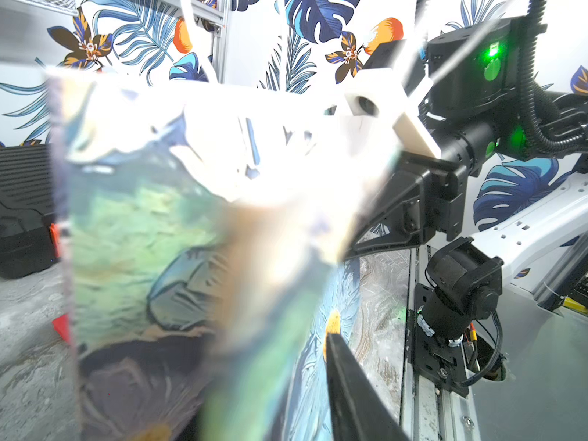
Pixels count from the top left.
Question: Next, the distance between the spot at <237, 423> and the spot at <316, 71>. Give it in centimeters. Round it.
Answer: 74

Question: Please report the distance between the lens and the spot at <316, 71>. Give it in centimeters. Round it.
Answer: 67

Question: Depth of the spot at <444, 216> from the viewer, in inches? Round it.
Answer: 8

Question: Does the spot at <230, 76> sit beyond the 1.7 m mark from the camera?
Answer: No

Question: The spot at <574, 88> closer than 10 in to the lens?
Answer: No

